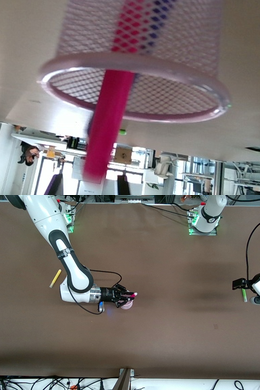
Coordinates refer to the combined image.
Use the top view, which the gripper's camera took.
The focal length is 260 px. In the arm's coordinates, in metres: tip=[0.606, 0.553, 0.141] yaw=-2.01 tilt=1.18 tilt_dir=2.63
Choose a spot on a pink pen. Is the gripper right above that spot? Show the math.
Pink pen: at (110, 114)
Going straight down, the gripper lands at: (124, 1)
Error right in the picture ≈ 0.006 m, ignoring height (the point only appears left of the landing spot because of the viewpoint)
Error up in the picture ≈ 0.054 m, ignoring height (the point only appears below the landing spot because of the viewpoint)
Picture right, in the arm's axes = (cos(yaw), sin(yaw)) = (cos(-2.01), sin(-2.01)) = (-0.425, -0.905)
Picture up, in the arm's axes = (-sin(yaw), cos(yaw)) = (0.905, -0.425)
Move = error right * picture right + error up * picture up = 0.006 * (-0.425, -0.905) + 0.054 * (0.905, -0.425) = (0.046, -0.028) m
New position = tip + move = (0.606, 0.553) + (0.046, -0.028) = (0.652, 0.525) m
Length of the move = sqrt(0.046^2 + (-0.028)^2) = 0.054 m
Lined up (within 0.02 m)? 0.054 >= 0.02, so no
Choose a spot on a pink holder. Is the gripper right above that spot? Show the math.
Pink holder: at (140, 33)
Going straight down, the gripper lands at: (124, 1)
Error right in the picture ≈ 0.012 m
Error up in the picture ≈ 0.085 m, ignoring height (the point only appears below the landing spot because of the viewpoint)
Picture right, in the arm's axes = (cos(yaw), sin(yaw)) = (cos(-2.01), sin(-2.01)) = (-0.425, -0.905)
Picture up, in the arm's axes = (-sin(yaw), cos(yaw)) = (0.905, -0.425)
Move = error right * picture right + error up * picture up = 0.012 * (-0.425, -0.905) + 0.085 * (0.905, -0.425) = (0.072, -0.047) m
New position = tip + move = (0.606, 0.553) + (0.072, -0.047) = (0.678, 0.506) m
Length of the move = sqrt(0.072^2 + (-0.047)^2) = 0.086 m
Lined up (within 0.02 m)? 0.086 >= 0.02, so no
